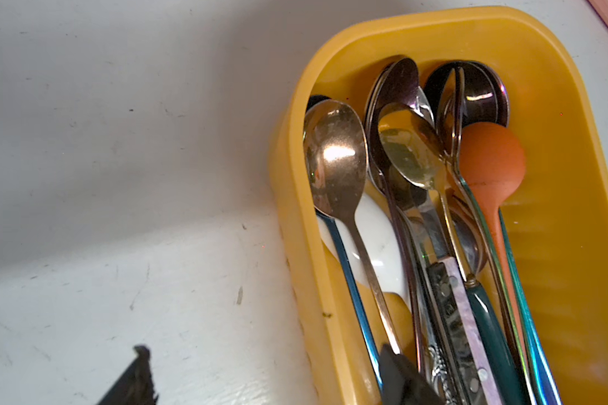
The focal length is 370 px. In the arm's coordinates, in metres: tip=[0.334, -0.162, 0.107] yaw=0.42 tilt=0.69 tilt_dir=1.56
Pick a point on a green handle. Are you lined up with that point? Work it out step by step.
Green handle: pixel (504, 370)
Going straight down, the gripper lands at: (204, 298)
Error right in the image: about 0.158 m
Error up in the image: about -0.041 m
Image right, in the arm's axes = (cos(yaw), sin(yaw)) = (cos(0.42), sin(0.42)) = (0.913, 0.408)
Image up, in the arm's axes = (-sin(yaw), cos(yaw)) = (-0.408, 0.913)
Move = error right * image right + error up * image up = 0.158 * (0.913, 0.408) + (-0.041) * (-0.408, 0.913) = (0.161, 0.027) m
Target = tip + move = (0.334, -0.162) + (0.161, 0.027) = (0.495, -0.135) m
Distance to move = sqrt(0.161^2 + 0.027^2) = 0.163 m
Lined up (within 0.02 m)? 0.163 >= 0.02, so no
